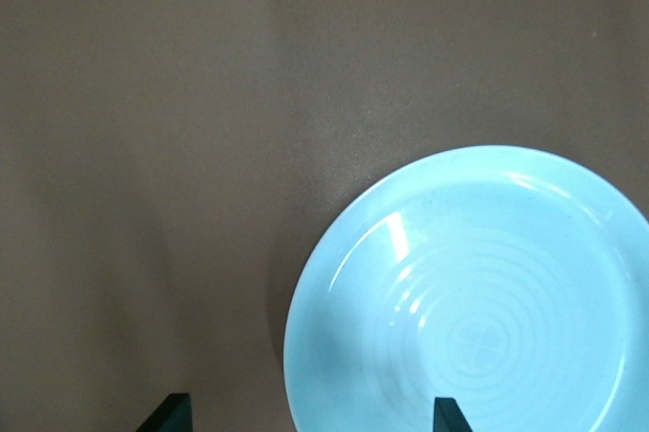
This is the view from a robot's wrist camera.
Query: Robot: what's my move to the pale blue plate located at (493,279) in my own frame, on all axes, in centimetres? Just the number. Use signs: + is right and up and forward.
Result: 8.3, 4.5, 3.9
